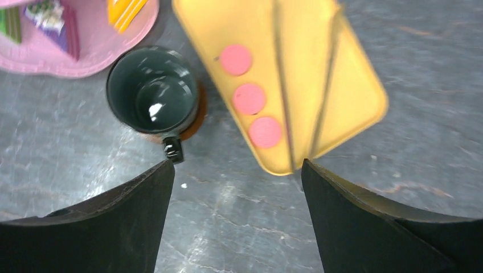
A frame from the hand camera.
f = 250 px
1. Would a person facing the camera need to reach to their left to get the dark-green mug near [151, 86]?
No.
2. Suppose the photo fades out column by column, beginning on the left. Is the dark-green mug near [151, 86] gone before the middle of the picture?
Yes.
